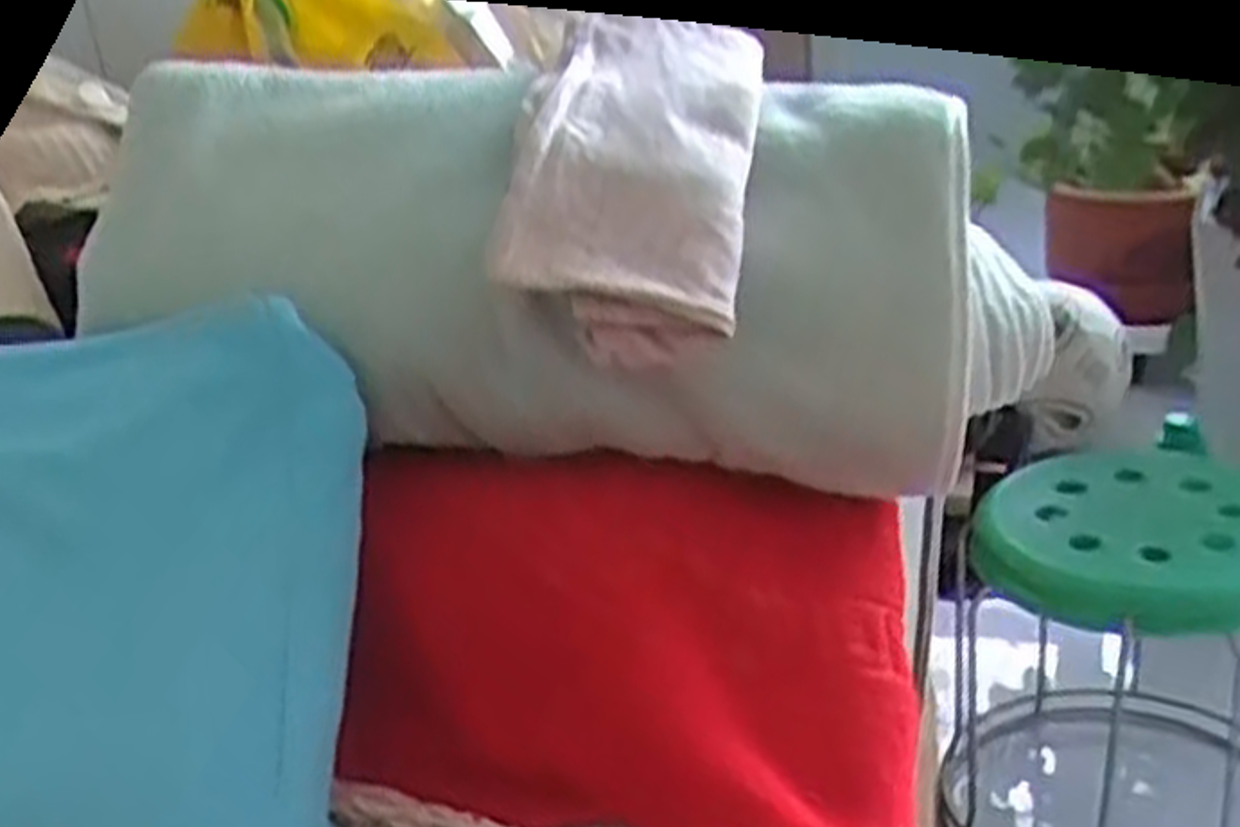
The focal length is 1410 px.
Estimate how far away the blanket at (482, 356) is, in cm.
57.5
